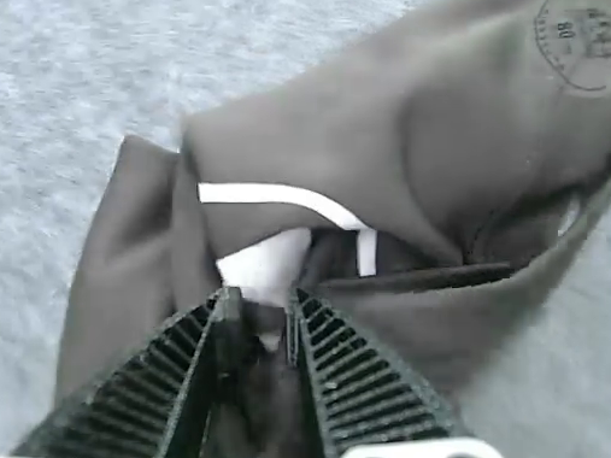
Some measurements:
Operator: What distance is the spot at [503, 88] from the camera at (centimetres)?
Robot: 15.5 centimetres
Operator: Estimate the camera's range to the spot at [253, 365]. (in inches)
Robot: 5.4 inches
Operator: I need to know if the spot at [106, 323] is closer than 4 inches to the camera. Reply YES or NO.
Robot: NO
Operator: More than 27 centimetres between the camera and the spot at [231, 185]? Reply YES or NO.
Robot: NO
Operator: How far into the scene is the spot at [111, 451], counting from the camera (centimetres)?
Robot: 8.1 centimetres
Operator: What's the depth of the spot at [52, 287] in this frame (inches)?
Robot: 6.3 inches
